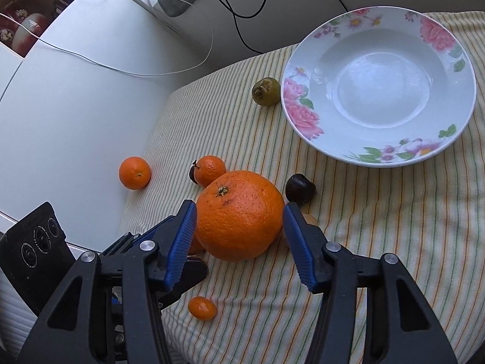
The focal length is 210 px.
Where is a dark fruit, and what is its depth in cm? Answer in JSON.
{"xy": [299, 190], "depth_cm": 14.8}
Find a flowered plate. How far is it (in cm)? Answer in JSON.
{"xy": [380, 87], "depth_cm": 14.3}
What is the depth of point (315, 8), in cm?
33.4
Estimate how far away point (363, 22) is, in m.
0.15
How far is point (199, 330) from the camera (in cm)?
15.2
